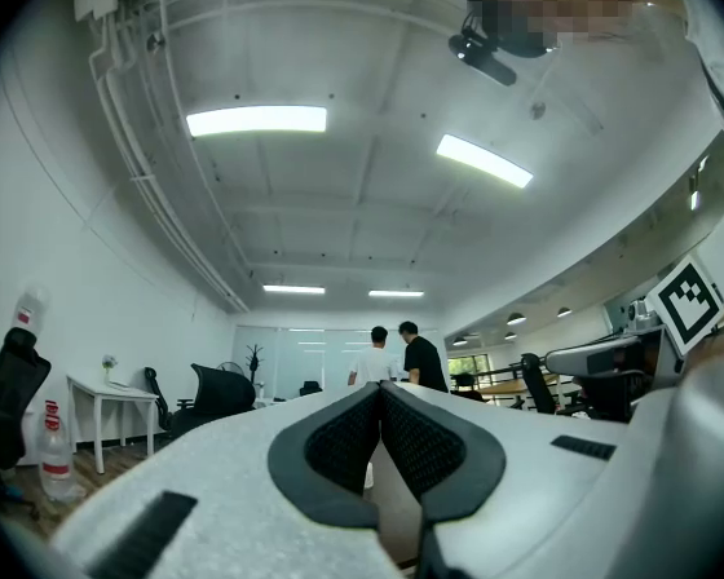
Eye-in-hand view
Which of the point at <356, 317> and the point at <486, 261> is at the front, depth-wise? the point at <486, 261>
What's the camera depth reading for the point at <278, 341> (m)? about 4.29 m
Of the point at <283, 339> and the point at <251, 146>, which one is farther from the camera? the point at <283, 339>
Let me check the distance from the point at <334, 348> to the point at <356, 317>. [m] about 0.95 m
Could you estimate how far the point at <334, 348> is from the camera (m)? about 4.45 m
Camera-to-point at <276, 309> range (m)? about 4.62 m
